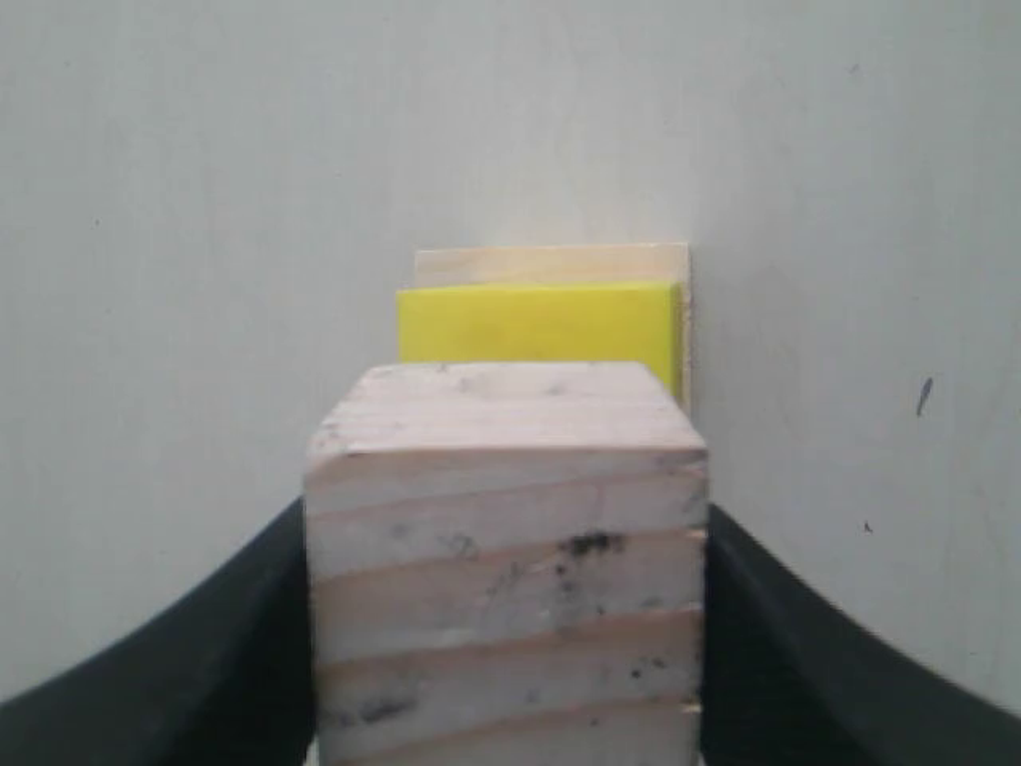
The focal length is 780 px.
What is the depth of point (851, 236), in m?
0.279
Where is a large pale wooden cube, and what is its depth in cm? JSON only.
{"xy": [504, 511], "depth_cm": 9.0}
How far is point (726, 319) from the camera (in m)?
0.291
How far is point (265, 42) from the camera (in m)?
0.323
